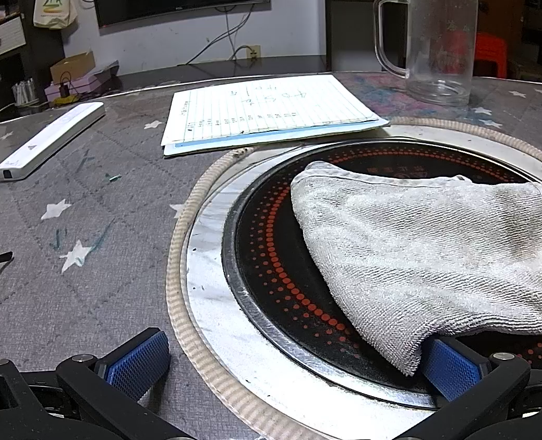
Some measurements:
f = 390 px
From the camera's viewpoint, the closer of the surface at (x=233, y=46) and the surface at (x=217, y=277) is the surface at (x=217, y=277).
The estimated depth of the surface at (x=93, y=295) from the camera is 17.8 centimeters.
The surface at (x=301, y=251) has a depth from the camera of 20.1 centimeters.
